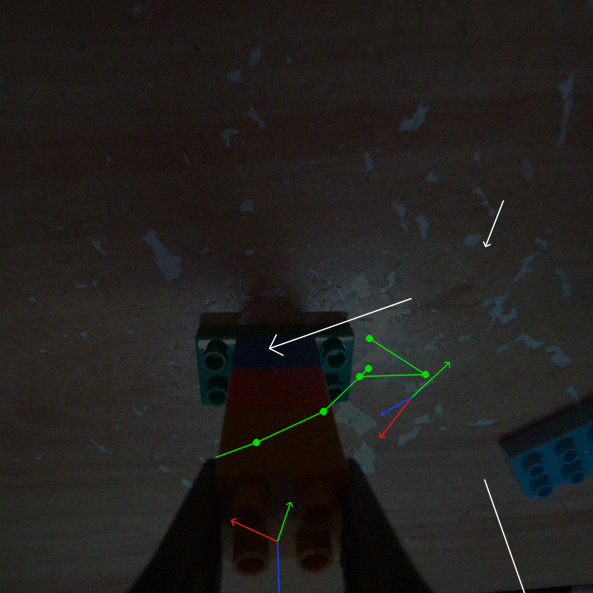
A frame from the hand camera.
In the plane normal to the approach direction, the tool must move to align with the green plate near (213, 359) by 26 mm to the left and 1 mm up.
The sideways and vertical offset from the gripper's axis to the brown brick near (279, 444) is 1 mm to the right and 16 mm up.
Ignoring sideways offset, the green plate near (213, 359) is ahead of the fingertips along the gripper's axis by 48 mm.
